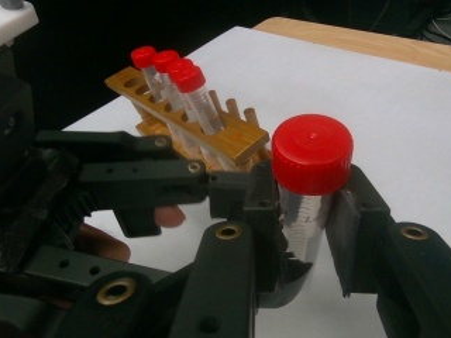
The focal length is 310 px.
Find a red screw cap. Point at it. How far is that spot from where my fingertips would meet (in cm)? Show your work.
Where the fingertips would meet: at (297, 186), depth ~ 11.2 cm
Red screw cap: at (185, 73), depth ~ 21.2 cm
Ahead = object depth - fingertip depth = 21.2 - 11.2 = 10.0 cm
Right of the fingertips ~ -6.9 cm
Down from the fingertips ~ -7.2 cm
Distance = sqrt(ahead**2 + right**2 + down**2) = sqrt(10.0**2 + (-6.9)**2 + (-7.2)**2) = 14.1 cm
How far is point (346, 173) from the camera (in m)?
0.082
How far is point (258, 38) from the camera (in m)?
0.545
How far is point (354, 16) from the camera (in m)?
1.454
